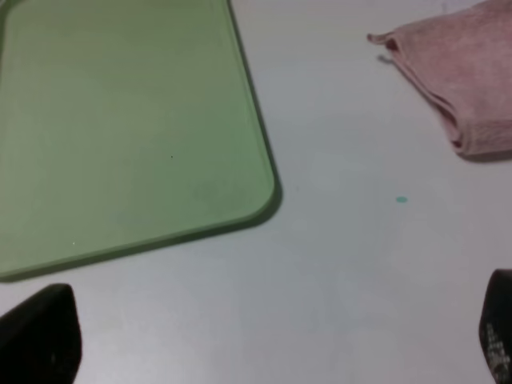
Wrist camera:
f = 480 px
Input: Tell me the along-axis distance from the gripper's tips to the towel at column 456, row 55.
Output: 14.4in
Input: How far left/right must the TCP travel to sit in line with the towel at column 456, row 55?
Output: 7.1in to the right
